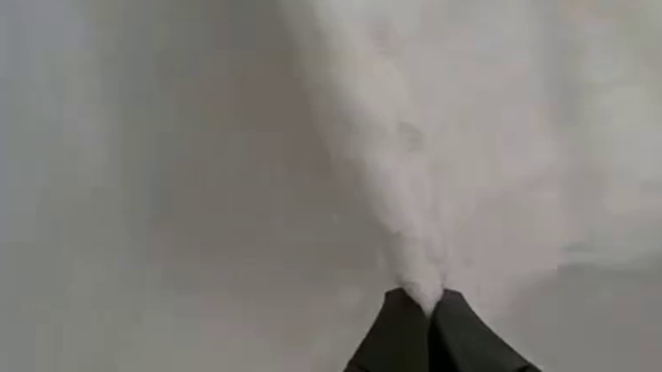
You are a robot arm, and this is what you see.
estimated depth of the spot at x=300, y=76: 295 millimeters
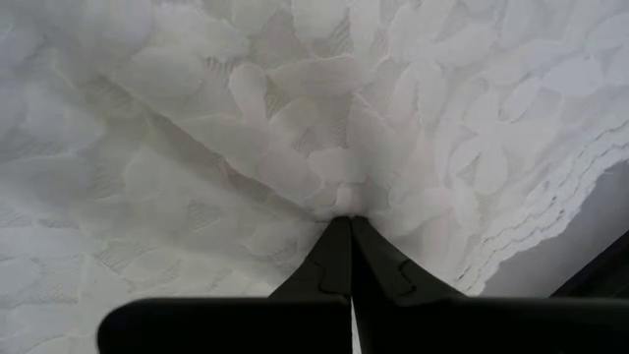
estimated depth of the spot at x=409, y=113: 98 millimeters
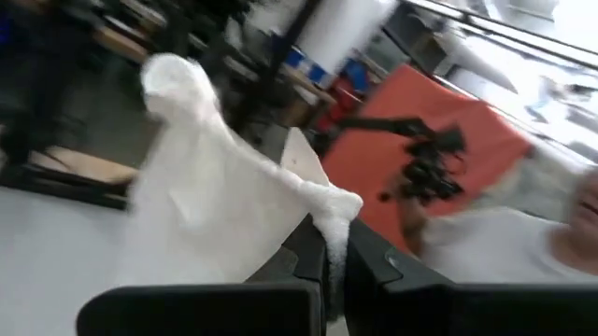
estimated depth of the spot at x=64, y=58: 550 millimeters
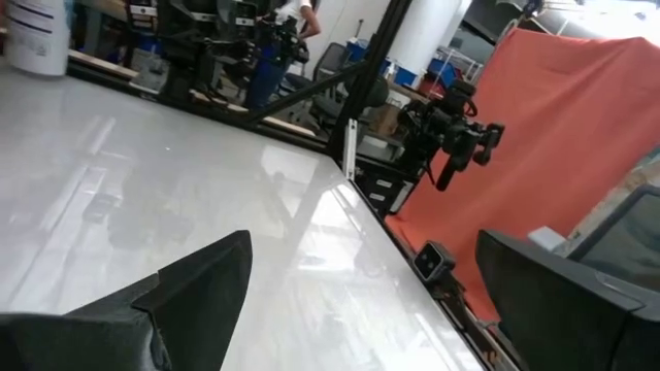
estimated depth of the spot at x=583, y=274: 72 millimeters
